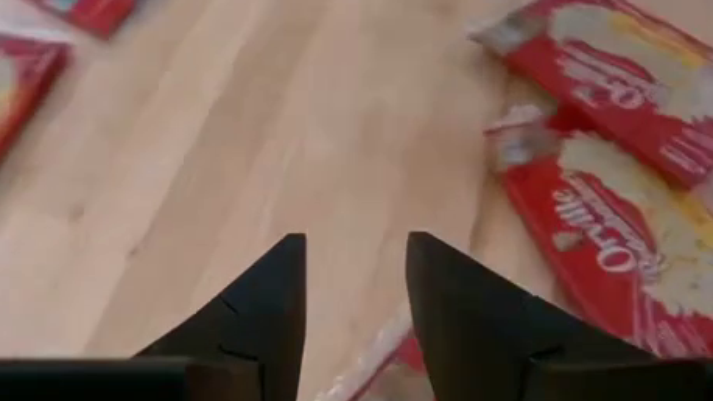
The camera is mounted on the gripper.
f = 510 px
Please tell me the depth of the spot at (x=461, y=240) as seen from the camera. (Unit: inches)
about 11.4in
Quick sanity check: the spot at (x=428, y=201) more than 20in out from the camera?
nope
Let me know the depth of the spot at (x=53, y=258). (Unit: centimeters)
about 29.2cm
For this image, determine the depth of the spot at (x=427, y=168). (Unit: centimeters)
about 31.2cm
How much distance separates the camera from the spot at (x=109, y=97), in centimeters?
about 34.6cm
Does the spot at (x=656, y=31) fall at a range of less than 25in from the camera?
yep
